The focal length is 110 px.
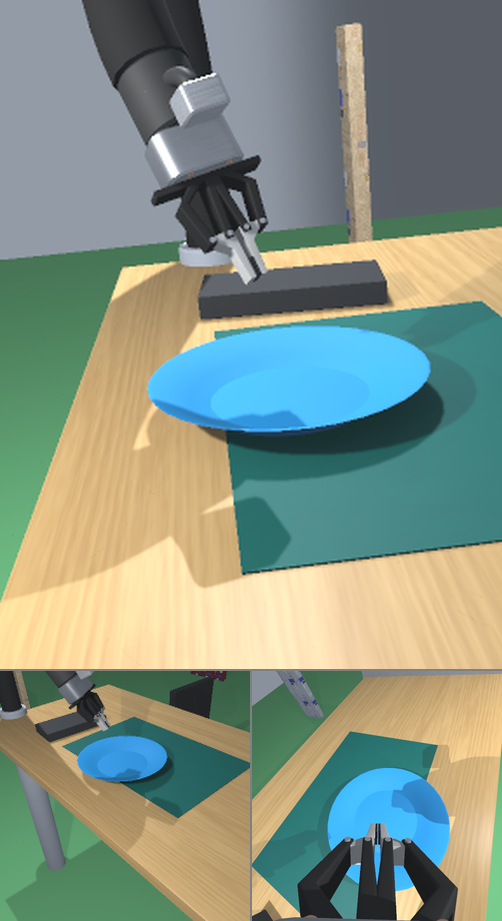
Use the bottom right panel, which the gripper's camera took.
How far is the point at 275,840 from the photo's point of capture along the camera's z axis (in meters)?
0.236

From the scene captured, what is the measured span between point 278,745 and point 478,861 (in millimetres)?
2640

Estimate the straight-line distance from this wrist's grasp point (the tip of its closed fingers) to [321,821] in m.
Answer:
0.171

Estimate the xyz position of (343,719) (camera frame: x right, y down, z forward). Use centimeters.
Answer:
(-12.3, -27.8, 39.2)

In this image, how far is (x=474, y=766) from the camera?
232 mm

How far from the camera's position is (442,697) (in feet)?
1.147

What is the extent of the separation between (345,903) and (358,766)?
0.274 meters

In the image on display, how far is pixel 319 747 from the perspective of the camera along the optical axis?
1.143 feet

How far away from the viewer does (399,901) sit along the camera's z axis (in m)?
0.162

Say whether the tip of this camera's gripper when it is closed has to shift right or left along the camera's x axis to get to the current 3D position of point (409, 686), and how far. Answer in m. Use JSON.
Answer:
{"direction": "right", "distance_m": 0.123}

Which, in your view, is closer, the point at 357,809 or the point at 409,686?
the point at 357,809

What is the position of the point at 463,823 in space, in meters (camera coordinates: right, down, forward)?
(0.153, 0.049, 0.191)

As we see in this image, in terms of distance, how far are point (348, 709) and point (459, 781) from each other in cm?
45.5

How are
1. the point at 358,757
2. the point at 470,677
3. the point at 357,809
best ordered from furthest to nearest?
the point at 470,677 > the point at 358,757 > the point at 357,809

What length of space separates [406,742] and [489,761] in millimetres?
187

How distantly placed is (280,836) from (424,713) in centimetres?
50.9

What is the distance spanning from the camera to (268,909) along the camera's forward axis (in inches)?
7.32

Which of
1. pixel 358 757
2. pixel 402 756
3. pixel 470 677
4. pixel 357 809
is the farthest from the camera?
pixel 470 677

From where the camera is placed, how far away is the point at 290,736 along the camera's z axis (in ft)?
6.129

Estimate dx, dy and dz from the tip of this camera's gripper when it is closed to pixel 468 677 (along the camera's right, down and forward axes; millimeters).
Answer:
(317, -452, 254)

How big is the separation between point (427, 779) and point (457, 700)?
0.306 metres

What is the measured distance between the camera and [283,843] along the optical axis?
0.230 metres

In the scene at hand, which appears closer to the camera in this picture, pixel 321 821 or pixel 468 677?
pixel 321 821

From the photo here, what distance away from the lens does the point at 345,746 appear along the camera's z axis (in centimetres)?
32.7

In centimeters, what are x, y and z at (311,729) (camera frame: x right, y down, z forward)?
(-114.0, -115.6, 185.7)
